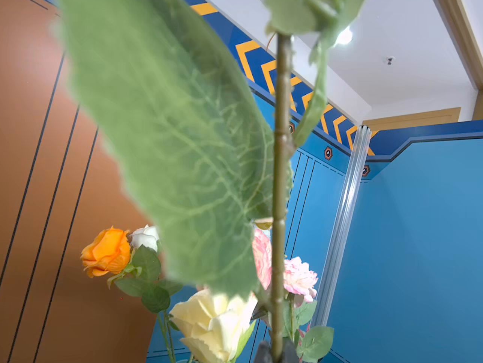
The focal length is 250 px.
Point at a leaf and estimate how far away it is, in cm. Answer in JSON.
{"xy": [319, 338], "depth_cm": 29.3}
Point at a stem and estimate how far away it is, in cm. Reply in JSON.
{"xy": [281, 107], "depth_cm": 6.4}
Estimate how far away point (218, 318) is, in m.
0.182
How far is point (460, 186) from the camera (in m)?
0.719
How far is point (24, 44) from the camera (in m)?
0.412
